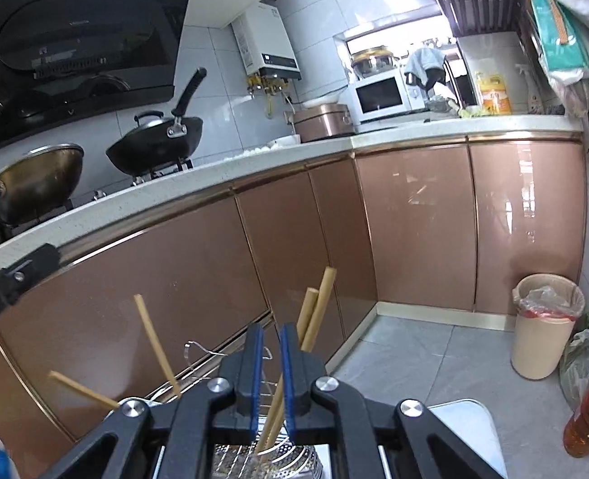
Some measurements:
Determine the distance from point (294, 202) to point (356, 314). Report lengths in inches. Answer: Looks like 21.8 inches.
Which is farther from the spot the photo was taken from, point (107, 304) or point (112, 464)? Answer: Point (107, 304) is further away.
Quick one: depth of point (251, 143)? Report lengths in inches. Answer: Close to 54.9 inches.
Between point (294, 202) and point (356, 314), how much farther out is the latter? Report lengths in inches. Answer: Just about 11.3 inches.
Tell me which of point (377, 192) and point (362, 25) is more distant from the lens. Answer: Point (362, 25) sits farther back.
Measure point (112, 464) to point (362, 25), straight line. Report lengths in inches. Answer: approx 72.1 inches
